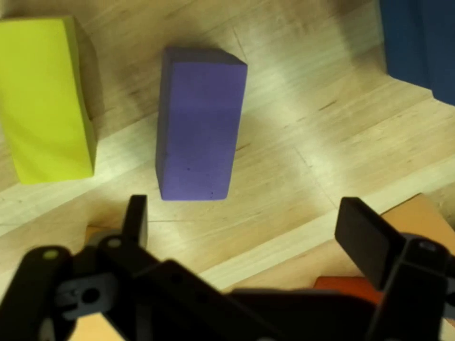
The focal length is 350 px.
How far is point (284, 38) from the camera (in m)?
0.198
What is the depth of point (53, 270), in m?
0.098
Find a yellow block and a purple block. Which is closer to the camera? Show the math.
Yellow block: at (34, 101), depth: about 15.6 cm
Purple block: at (203, 132), depth: about 17.8 cm
Compare the depths: 15.6 < 17.8
Answer: yellow block
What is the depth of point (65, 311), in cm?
10.8
